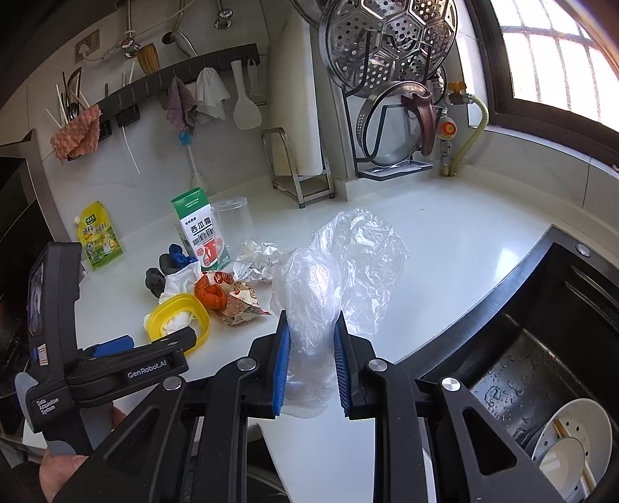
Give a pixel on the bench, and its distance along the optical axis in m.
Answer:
(445, 247), 0.287 m

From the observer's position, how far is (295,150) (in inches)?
16.34

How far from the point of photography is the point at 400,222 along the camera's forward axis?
0.36 m

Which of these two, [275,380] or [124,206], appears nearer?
[275,380]

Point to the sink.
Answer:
(544, 349)

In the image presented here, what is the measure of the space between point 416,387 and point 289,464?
122mm

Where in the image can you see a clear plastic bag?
[341, 266]

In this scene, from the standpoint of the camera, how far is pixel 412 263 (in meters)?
0.27

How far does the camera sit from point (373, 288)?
13.6 centimetres

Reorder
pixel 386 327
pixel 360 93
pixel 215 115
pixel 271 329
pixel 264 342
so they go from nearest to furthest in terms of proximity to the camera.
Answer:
1. pixel 264 342
2. pixel 386 327
3. pixel 271 329
4. pixel 360 93
5. pixel 215 115

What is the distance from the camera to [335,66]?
30.6 centimetres

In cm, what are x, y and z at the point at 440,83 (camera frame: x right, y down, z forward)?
(29.8, -39.2, 38.9)

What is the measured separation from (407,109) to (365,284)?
1.124ft

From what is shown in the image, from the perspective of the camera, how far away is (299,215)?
0.46 m

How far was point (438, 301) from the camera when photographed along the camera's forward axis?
0.704ft

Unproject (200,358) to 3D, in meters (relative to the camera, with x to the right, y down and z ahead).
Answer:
(-0.112, 0.108, 0.209)

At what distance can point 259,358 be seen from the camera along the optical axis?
8.2 centimetres

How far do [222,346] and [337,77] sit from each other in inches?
17.08

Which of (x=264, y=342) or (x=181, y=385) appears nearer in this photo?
(x=181, y=385)

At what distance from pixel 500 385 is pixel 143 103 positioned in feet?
3.24
